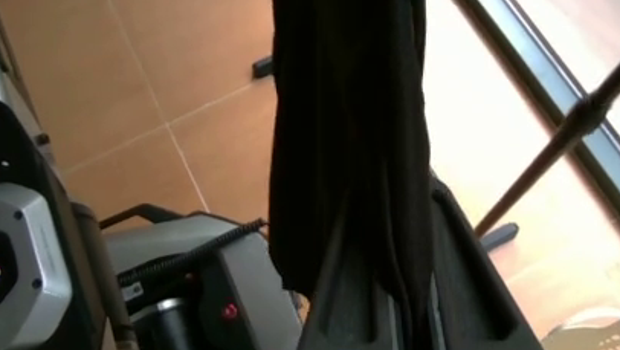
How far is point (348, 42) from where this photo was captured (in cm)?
9.8

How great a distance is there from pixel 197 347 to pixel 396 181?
3.271 feet

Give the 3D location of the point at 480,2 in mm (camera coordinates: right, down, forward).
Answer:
(485, -490, 1389)

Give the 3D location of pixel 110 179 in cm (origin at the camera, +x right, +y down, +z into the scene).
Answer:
(-50.3, 1.4, 131.1)

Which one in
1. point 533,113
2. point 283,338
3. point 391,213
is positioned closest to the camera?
point 391,213

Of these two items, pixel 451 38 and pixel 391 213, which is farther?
pixel 451 38

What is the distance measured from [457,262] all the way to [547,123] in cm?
137.1

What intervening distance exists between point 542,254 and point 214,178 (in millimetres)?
864

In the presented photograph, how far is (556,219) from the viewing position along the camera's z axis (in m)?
1.222

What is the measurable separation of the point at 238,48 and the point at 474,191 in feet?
2.513

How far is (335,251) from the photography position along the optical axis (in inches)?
3.89

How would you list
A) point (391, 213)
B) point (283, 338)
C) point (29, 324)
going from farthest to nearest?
point (283, 338)
point (29, 324)
point (391, 213)

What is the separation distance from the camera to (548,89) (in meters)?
1.281

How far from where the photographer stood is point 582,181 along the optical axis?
125.2 cm

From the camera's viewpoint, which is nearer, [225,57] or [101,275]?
[101,275]

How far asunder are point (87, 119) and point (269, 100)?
1.578ft

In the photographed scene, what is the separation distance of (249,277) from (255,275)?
0.041ft

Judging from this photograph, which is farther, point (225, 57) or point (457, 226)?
point (225, 57)

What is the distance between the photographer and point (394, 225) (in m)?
0.089

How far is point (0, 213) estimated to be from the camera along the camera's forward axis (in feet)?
1.393

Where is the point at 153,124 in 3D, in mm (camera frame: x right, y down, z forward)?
(-409, -131, 1365)

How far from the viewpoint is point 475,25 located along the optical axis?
4.695 ft

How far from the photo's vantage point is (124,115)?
4.518 ft
